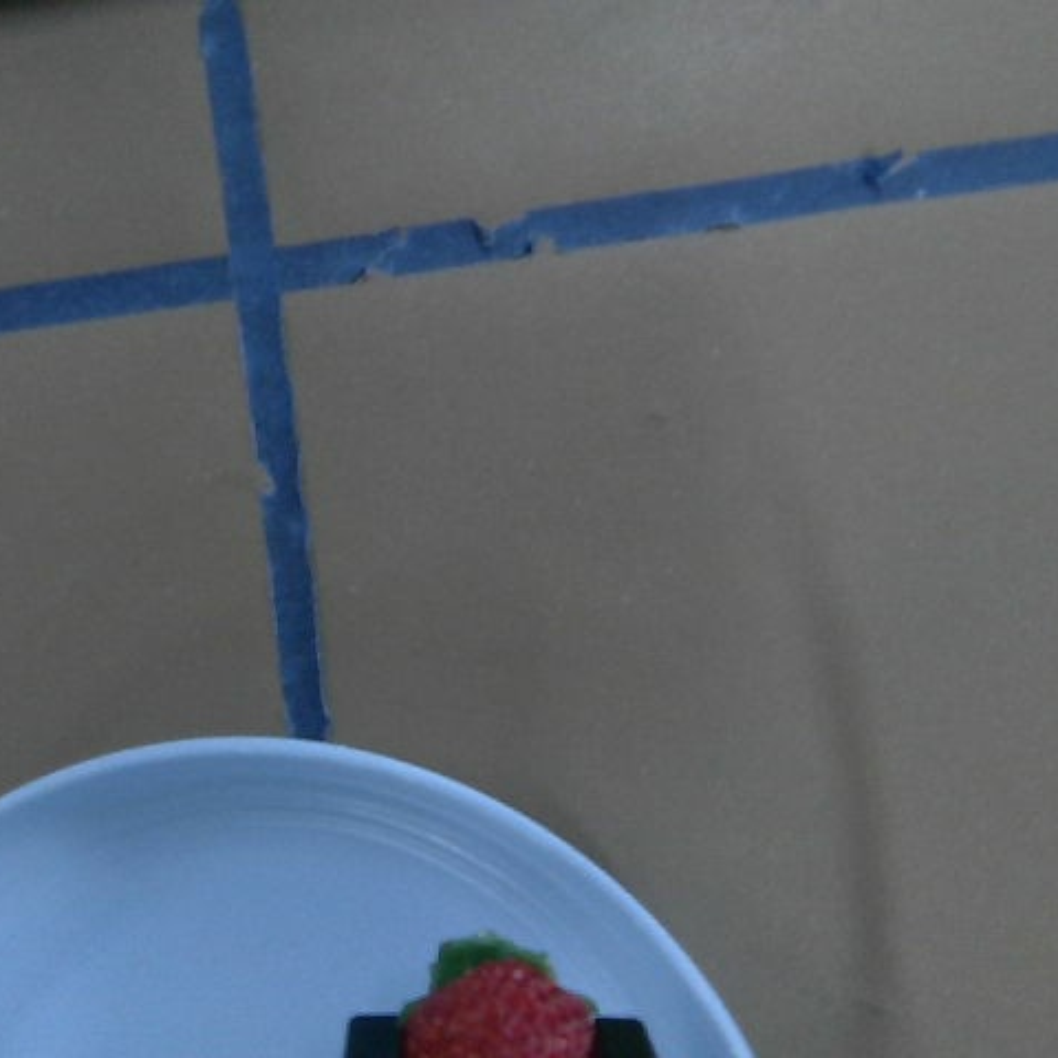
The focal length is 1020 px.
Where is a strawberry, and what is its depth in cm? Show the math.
Location: (503, 1012)
Edges: (413, 1007), (589, 1007)
Size in pixels = 589 - 413 = 176 px
Physical size ~ 2.4 cm
Distance = focal length * physical size / size in pixels = 1020 * 2.4 / 176 = 13.9 cm
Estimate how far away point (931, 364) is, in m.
0.20
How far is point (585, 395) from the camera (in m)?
0.21
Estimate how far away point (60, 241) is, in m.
0.22
